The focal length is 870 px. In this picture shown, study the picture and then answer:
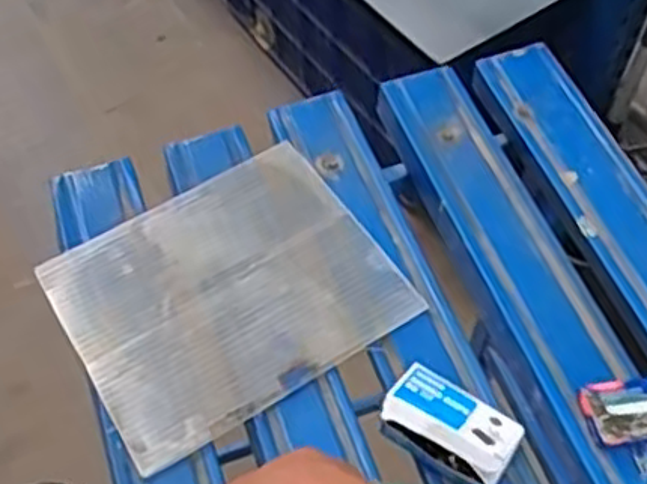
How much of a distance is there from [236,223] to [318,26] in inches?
40.24

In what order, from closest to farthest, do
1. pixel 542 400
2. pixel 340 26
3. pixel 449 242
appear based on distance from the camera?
pixel 542 400 → pixel 449 242 → pixel 340 26

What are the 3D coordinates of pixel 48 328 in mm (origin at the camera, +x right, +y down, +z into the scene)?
(-522, 164, 1638)

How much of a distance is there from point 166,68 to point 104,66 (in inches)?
5.50

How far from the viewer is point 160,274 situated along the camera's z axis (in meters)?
0.70

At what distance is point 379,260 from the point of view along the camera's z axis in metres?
0.71

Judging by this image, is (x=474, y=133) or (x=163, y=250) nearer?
(x=163, y=250)

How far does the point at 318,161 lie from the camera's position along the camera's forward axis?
0.76m

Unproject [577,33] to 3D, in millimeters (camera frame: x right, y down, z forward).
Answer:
(413, -340, 1414)

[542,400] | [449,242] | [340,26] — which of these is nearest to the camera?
[542,400]

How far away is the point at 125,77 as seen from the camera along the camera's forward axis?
193.0 centimetres

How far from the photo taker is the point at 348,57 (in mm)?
1683

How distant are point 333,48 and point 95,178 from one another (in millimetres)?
997

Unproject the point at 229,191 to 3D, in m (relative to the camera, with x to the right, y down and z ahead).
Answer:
(-0.080, -0.043, 0.735)

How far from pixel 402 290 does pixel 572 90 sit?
27.1 centimetres

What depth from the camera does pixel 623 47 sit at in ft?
4.49

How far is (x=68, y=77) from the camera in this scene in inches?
74.91

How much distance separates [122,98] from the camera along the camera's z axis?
1.94 metres

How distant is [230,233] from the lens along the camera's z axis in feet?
2.35

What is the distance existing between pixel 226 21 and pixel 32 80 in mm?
455

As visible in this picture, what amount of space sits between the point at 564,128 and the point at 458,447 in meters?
0.33

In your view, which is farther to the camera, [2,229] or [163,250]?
[2,229]

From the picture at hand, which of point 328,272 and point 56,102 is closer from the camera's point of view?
point 328,272
